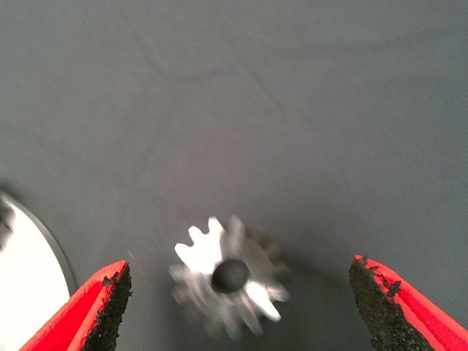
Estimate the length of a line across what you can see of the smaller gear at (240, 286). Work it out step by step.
Real size ≈ 5.0 cm
Edges: (190, 237), (274, 320)
Apparent size = √((274 − 190)² + (320 − 237)²) = 118 px
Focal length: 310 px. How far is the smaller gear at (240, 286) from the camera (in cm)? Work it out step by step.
Depth = focal length × real size ÷ apparent size = 310 × 5.0 ÷ 118 = 13.1 cm
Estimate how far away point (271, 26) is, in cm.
14.4
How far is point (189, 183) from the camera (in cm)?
13.7
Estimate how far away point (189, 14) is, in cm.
14.5
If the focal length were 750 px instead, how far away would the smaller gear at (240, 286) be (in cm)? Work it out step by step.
Depth = focal length × real size ÷ apparent size = 750 × 5.0 ÷ 118 = 31.8 cm
